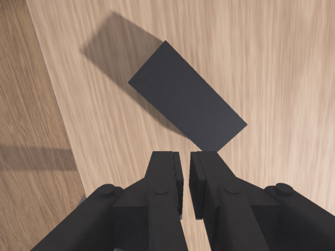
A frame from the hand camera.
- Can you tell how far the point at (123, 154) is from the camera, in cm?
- Looks like 17.6 cm.
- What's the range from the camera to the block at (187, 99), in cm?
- It's about 14.0 cm away.
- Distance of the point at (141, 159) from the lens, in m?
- Roughly 0.177 m from the viewpoint.
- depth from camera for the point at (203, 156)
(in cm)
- 8.2 cm or so.
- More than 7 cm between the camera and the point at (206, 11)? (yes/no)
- Yes
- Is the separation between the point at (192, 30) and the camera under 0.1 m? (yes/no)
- No
